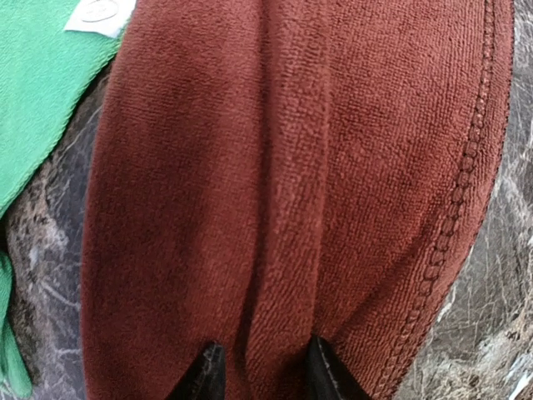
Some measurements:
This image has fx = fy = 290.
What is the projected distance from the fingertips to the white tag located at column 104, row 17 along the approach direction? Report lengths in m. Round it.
~0.04 meters.

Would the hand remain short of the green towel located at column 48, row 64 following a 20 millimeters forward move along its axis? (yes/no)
Yes.

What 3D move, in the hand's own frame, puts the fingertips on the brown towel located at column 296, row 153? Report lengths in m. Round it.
0.01 meters to the right, 0.07 meters up, 0.02 meters forward.

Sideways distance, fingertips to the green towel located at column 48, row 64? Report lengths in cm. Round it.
10 centimeters to the left.

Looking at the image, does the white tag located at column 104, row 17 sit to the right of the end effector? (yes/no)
No.

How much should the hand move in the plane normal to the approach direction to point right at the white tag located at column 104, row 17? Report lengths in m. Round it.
0.06 meters to the left, 0.12 meters up.

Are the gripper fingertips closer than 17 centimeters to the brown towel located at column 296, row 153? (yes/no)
Yes.

